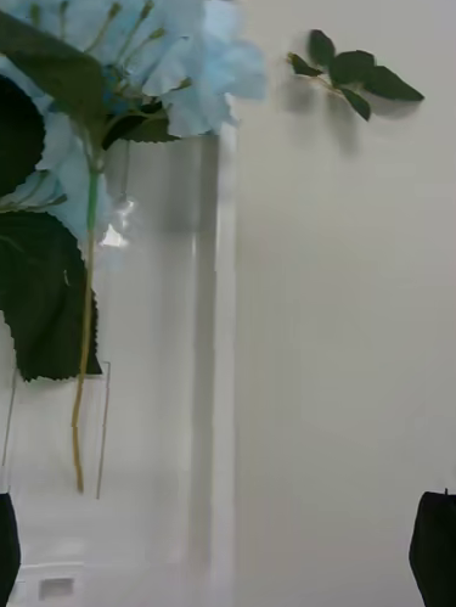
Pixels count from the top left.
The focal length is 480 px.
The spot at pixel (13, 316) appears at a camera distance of 23.0 centimetres.
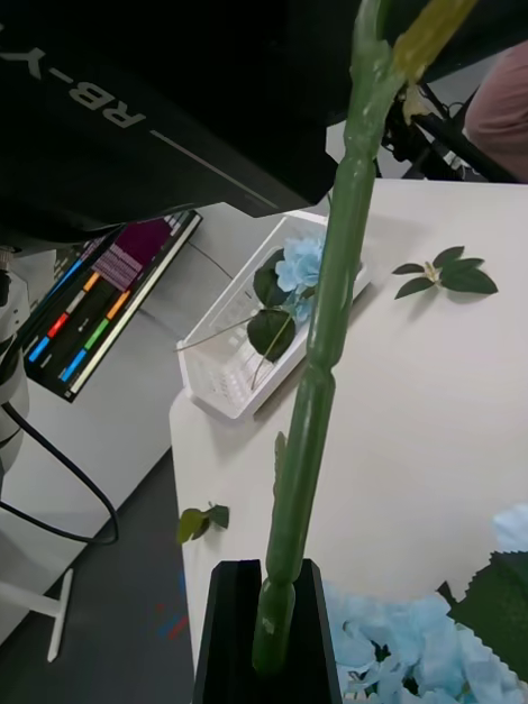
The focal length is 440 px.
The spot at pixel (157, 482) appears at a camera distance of 277.0 centimetres.
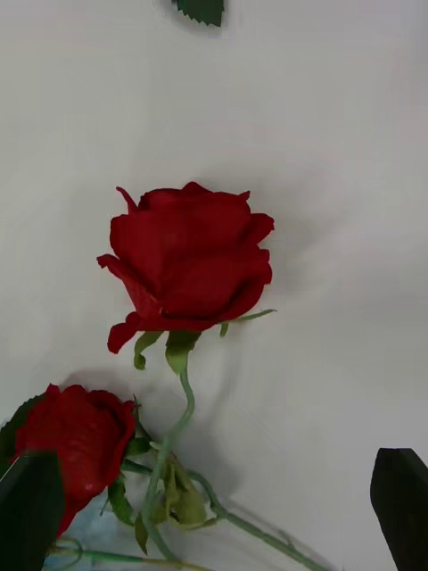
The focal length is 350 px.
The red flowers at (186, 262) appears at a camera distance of 14.1 centimetres.
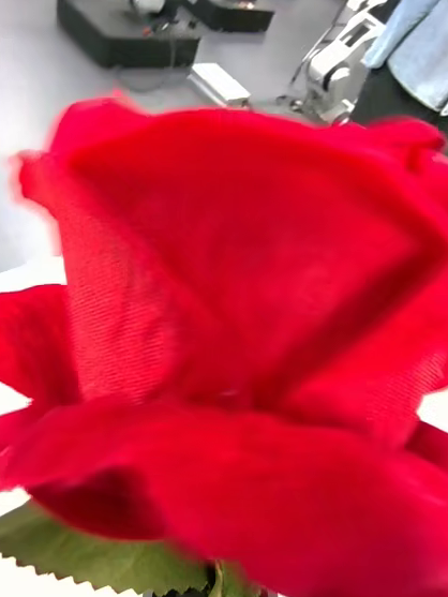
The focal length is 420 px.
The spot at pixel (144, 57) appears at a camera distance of 239.1 centimetres.
